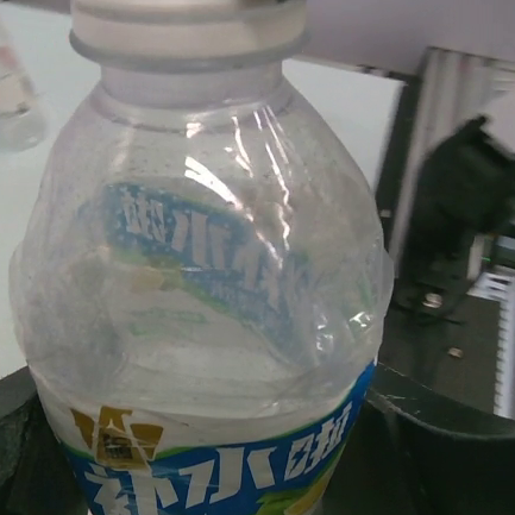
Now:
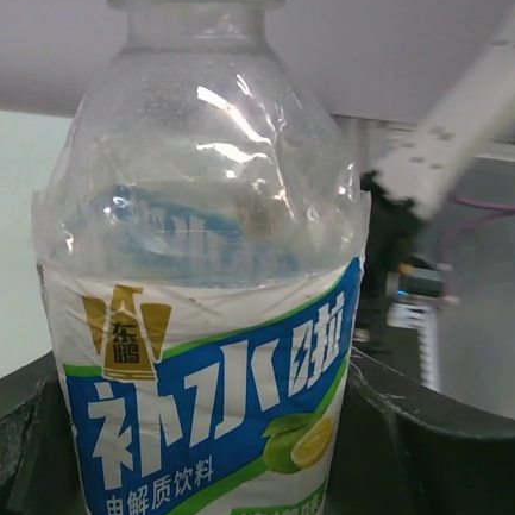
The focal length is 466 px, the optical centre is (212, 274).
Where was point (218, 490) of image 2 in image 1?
moved
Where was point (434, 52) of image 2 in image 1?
out of view
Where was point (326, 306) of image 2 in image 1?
moved
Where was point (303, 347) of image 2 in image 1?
moved
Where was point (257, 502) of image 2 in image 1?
moved
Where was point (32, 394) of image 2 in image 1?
on the gripper
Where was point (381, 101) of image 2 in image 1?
[492, 34]
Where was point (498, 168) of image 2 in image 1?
out of view
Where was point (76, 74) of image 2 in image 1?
out of view
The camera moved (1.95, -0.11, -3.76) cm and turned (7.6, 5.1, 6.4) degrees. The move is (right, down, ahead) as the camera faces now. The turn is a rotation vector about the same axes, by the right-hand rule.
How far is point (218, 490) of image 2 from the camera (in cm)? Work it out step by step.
Same point in image 1: it moved, so can't triangulate
Depth by eye ≈ 9.4 cm
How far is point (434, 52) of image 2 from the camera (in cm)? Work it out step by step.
Same point in image 1: out of view, so can't triangulate
Depth by eye ≈ 63.5 cm
